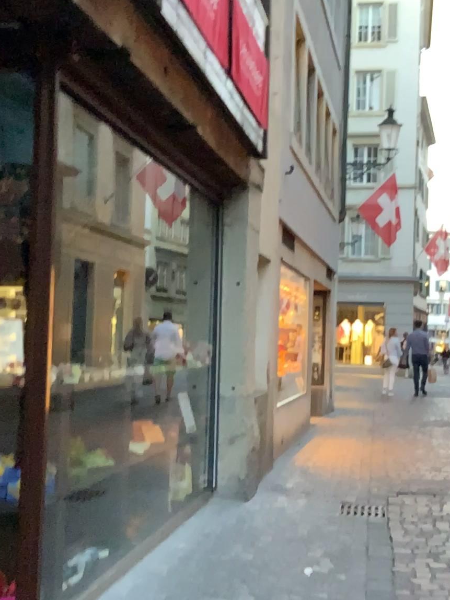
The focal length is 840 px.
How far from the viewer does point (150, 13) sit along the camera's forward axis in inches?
158

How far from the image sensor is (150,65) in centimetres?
418

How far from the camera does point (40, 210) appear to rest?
3.46m

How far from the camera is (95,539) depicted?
4.64 meters

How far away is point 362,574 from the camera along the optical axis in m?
4.74

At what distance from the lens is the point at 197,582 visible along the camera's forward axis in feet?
14.9

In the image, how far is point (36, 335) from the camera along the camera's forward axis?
11.3 ft

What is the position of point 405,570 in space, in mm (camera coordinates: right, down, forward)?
(1045, 1569, 4815)

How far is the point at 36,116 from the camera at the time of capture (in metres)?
3.47

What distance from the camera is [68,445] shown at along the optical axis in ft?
14.7
